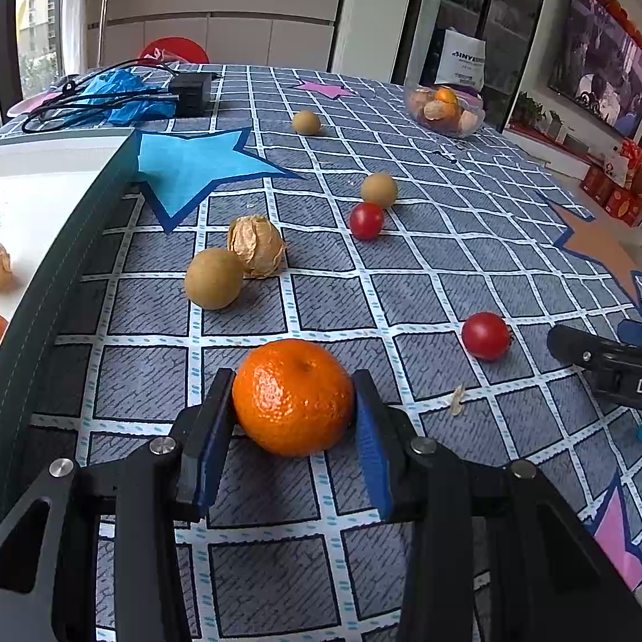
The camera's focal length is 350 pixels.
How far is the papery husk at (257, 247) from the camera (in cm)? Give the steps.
Real size ≈ 3.3 cm
Edge pixels: (239, 216), (274, 275)
Size in pixels = √((274 - 239)² + (275 - 216)²) = 69 px
Depth = focal length · real size / size in pixels = 350 · 3.3 / 69 = 16.7 cm
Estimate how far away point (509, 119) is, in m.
1.91
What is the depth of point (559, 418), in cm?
13.0
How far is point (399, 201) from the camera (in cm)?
24.4
